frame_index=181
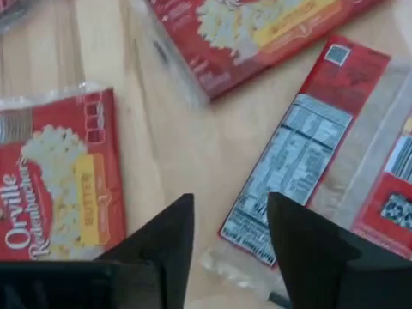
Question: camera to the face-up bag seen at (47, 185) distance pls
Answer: About 192 mm.

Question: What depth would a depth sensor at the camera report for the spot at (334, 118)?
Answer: Roughly 173 mm.

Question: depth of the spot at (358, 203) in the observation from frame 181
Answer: 162 mm or so.

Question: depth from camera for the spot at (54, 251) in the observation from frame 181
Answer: The depth is 184 mm.

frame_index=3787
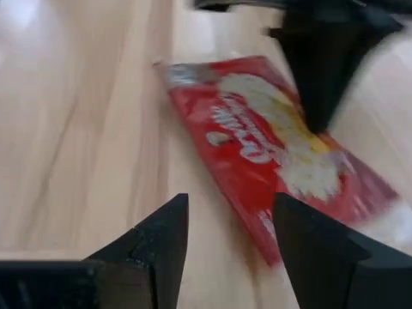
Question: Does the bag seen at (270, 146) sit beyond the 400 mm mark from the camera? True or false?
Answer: False

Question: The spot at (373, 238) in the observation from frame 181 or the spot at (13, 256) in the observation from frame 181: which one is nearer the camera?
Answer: The closer one is the spot at (373, 238) in the observation from frame 181.

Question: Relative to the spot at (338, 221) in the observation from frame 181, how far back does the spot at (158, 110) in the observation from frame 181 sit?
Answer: The spot at (158, 110) in the observation from frame 181 is 44 mm farther back.

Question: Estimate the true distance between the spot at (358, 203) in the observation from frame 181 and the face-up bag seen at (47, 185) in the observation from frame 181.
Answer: 202 mm or so.

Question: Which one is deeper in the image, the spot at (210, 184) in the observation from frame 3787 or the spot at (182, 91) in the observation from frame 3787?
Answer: The spot at (182, 91) in the observation from frame 3787 is further.

